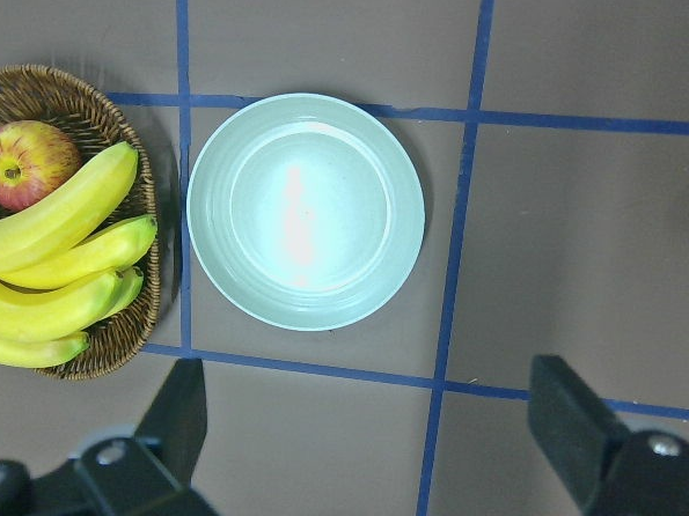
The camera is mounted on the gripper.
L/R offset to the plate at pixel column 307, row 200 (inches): 1.4 left
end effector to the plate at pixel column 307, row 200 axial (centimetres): 30.2
